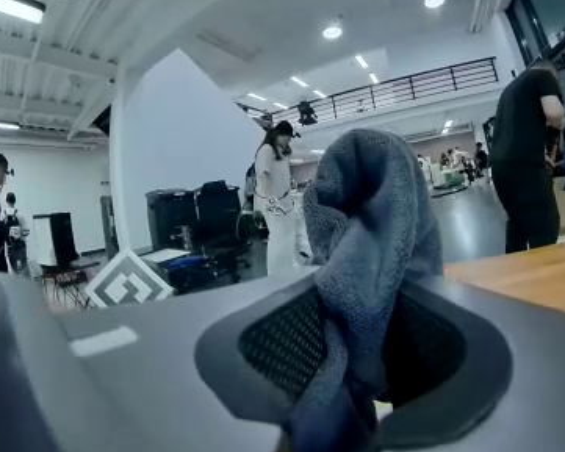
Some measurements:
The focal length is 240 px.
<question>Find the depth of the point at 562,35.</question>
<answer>Approximately 112.8cm</answer>
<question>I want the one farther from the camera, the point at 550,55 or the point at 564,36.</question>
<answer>The point at 550,55</answer>
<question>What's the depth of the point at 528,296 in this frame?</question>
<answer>Approximately 51.7cm</answer>
